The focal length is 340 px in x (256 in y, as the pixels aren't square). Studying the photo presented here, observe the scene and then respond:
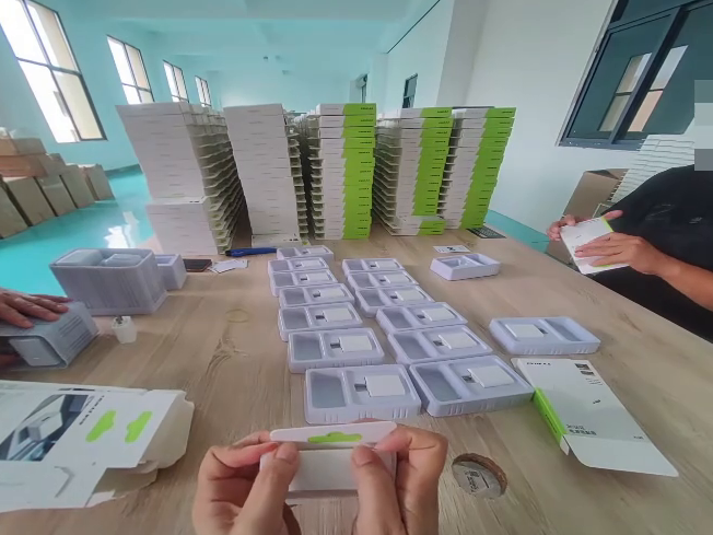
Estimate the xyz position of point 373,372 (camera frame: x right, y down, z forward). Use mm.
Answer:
(23, 195, 465)

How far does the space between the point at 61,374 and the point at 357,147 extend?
0.906 meters

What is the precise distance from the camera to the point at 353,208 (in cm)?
101.7

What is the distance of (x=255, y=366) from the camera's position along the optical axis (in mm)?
495

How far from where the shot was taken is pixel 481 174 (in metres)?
1.146

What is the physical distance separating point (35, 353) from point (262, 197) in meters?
0.695

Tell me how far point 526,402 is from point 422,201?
2.912 feet

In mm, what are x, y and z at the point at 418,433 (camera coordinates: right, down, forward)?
(41, 149, 223)

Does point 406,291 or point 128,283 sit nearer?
point 128,283

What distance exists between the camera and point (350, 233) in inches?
42.57

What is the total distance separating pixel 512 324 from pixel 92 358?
0.702 metres

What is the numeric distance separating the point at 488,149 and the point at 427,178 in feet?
0.673

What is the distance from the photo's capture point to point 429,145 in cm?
106.1

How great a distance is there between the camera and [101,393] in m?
0.324

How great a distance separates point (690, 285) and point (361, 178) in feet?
2.579

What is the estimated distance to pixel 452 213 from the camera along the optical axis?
47.90 inches

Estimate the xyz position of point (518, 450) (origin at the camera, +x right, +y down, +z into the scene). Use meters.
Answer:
(0.182, 0.274, 0.381)

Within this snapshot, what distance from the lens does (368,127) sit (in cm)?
92.8

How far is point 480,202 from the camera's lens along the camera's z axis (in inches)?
47.34
